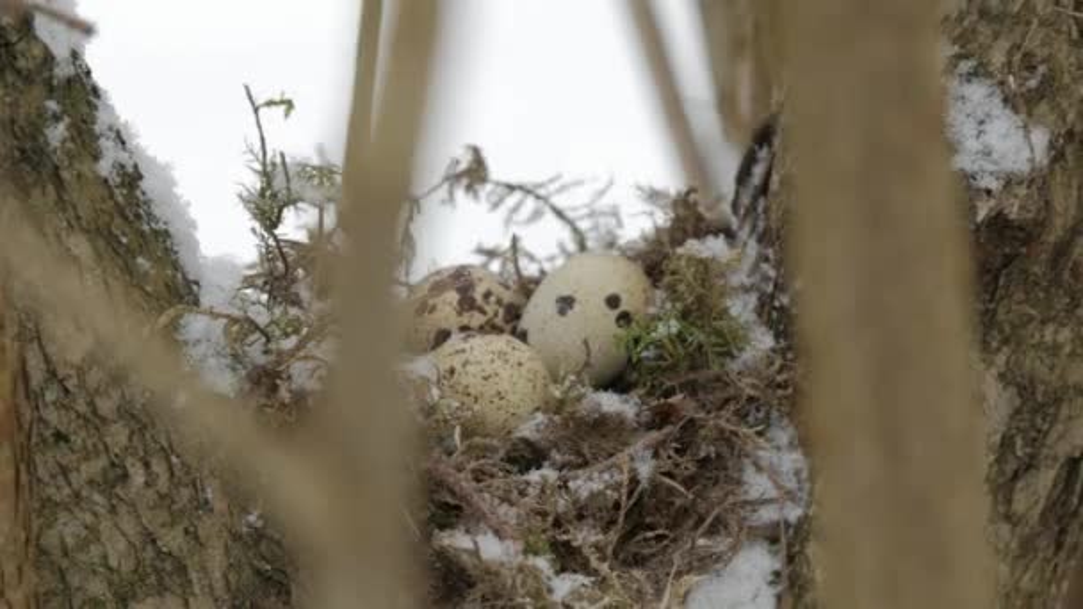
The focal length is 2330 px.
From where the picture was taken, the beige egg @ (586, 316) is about 53.2 centimetres away.
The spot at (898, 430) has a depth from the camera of 27.1 centimetres.
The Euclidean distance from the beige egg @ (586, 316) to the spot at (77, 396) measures 14.7 centimetres.
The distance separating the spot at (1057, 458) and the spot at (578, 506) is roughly 10.2 centimetres.
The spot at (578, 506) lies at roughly 48.0 centimetres from the camera.
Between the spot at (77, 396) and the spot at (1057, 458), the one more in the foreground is the spot at (77, 396).
